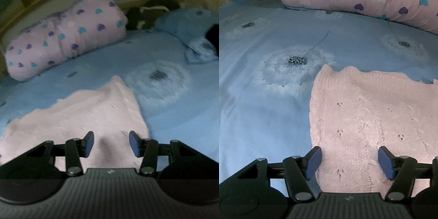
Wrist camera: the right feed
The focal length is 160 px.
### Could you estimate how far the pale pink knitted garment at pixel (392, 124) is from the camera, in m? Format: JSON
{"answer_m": 0.19}

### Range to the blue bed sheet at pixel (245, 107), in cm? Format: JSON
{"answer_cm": 25}

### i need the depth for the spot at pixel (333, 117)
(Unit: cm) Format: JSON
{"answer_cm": 21}

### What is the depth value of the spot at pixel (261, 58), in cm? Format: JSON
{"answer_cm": 35}

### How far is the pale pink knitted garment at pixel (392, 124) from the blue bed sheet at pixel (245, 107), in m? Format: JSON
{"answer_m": 0.24}

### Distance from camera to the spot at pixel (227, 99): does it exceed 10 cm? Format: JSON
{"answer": true}

